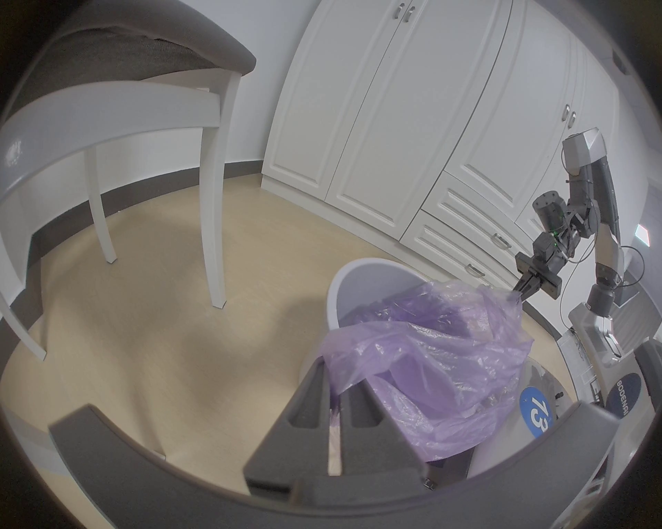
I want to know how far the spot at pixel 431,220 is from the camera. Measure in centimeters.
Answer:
approximately 68.5 centimeters
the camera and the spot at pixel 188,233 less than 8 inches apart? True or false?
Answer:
false
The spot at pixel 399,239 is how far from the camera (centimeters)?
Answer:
approximately 78.6 centimeters
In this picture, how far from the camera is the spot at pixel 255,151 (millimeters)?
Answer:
approximately 949 millimeters
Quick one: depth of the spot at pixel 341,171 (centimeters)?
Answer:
approximately 73.0 centimeters
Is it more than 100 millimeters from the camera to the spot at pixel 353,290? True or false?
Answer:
true
